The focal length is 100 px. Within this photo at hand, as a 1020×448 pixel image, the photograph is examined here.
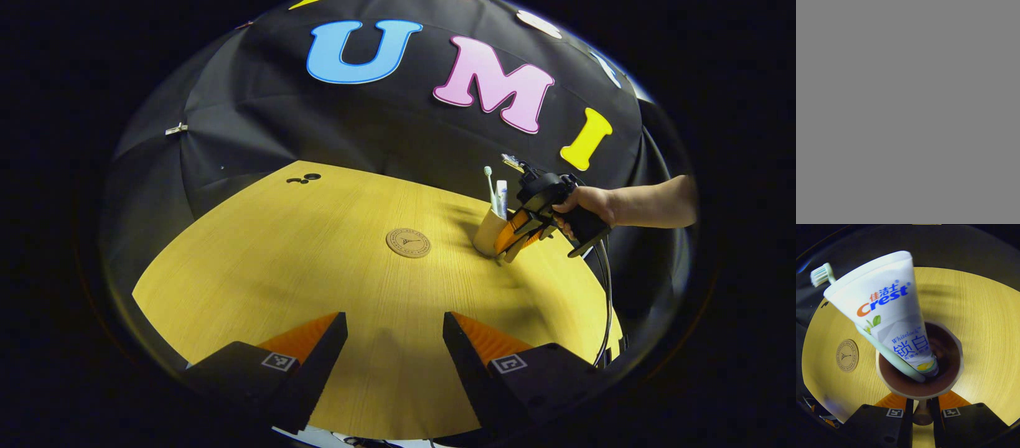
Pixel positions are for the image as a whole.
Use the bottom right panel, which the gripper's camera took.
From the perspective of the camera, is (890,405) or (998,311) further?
(998,311)

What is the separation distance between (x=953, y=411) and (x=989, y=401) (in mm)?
155

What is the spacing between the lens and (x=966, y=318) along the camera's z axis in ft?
0.565

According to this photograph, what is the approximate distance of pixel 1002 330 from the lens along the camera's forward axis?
0.142 m

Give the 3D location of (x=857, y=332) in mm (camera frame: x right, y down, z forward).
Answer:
(-128, -12, 230)

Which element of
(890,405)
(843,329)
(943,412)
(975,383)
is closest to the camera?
(943,412)

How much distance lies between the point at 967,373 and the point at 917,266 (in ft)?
1.202

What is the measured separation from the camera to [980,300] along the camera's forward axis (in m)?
0.175

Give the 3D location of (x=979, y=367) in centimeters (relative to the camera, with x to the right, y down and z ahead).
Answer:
(12.8, 6.5, 13.7)

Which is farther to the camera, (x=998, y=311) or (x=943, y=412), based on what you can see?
(x=998, y=311)

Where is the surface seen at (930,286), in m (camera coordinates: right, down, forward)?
(0.052, -0.144, 0.220)

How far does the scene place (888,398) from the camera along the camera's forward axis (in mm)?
89

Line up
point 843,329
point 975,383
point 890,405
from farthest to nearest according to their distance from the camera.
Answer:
point 843,329
point 975,383
point 890,405

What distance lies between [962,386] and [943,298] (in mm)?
210

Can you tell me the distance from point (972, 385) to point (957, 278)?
0.983 ft

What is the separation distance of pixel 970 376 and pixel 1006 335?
12.8cm

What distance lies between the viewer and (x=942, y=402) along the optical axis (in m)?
0.076

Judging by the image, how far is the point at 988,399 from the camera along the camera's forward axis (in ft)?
0.352

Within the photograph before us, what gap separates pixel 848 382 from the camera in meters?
0.195

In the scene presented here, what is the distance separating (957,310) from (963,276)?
0.149 meters

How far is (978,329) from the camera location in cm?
15.9

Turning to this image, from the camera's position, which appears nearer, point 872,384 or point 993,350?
point 993,350

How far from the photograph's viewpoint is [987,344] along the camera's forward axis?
14.5 cm
